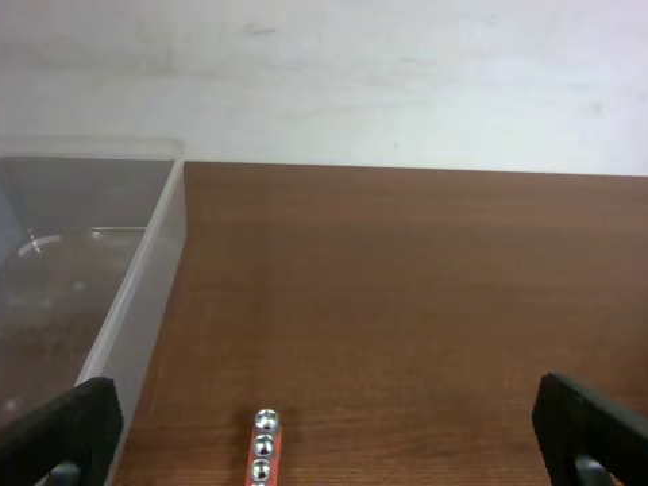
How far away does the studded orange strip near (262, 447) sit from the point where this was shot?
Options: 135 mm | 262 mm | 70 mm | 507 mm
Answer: 262 mm
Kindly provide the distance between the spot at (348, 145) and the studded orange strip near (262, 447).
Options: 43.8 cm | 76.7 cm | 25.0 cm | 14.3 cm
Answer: 43.8 cm
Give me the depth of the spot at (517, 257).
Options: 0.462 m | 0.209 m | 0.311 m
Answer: 0.462 m
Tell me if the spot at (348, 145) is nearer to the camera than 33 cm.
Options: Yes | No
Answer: No
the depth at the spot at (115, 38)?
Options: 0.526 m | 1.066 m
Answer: 0.526 m
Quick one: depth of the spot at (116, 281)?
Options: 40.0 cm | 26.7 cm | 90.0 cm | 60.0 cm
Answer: 40.0 cm
